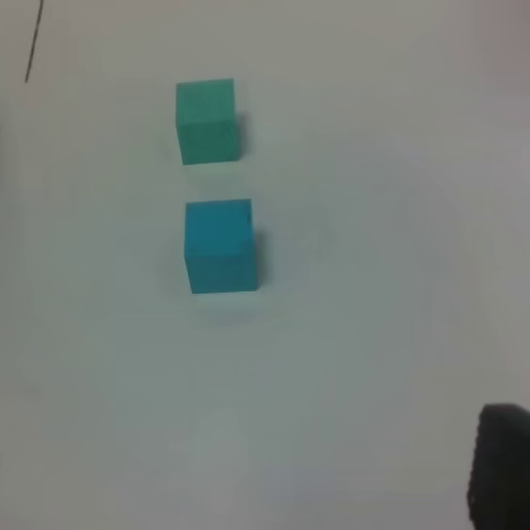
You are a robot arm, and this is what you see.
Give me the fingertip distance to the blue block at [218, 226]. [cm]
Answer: 26.9
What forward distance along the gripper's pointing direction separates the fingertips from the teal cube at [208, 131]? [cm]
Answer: 34.4
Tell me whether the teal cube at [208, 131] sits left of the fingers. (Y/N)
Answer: N
